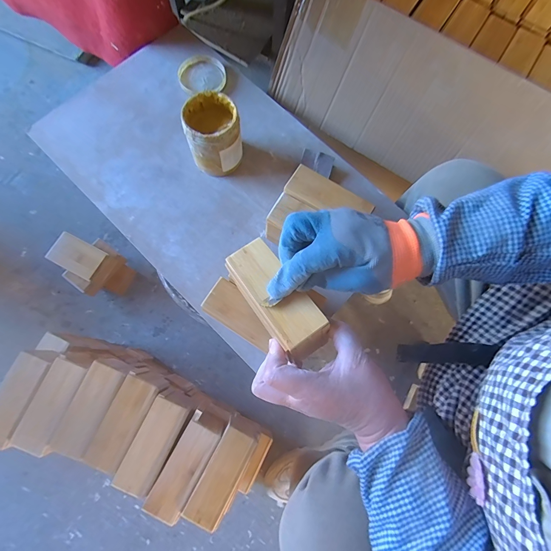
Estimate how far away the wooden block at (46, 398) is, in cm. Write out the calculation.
Endpoints: (76, 352), (27, 453)
Actual span ≈ 16.7 cm
Span in pixels = √((76 - 27)² + (453 - 352)²) = 112 px
Focal length ≈ 320 px
Depth = focal length × actual span / span in pixels = 320 × 16.7 / 112 = 47.7 cm
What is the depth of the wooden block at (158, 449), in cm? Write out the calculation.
Endpoints: (181, 391), (125, 493)
Actual span ≈ 16.9 cm
Span in pixels = √((181 - 125)² + (493 - 391)²) = 116 px
Depth = focal length × actual span / span in pixels = 320 × 16.9 / 116 = 46.6 cm
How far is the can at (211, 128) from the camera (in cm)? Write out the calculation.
Endpoints: (203, 91), (224, 176)
Actual span ≈ 13.9 cm
Span in pixels = √((224 - 203)² + (176 - 91)²) = 88 px
Depth = focal length × actual span / span in pixels = 320 × 13.9 / 88 = 50.5 cm
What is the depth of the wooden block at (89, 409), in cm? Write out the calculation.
Endpoints: (115, 358), (62, 455)
Actual span ≈ 16.5 cm
Span in pixels = √((115 - 62)² + (455 - 358)²) = 111 px
Depth = focal length × actual span / span in pixels = 320 × 16.5 / 111 = 47.6 cm
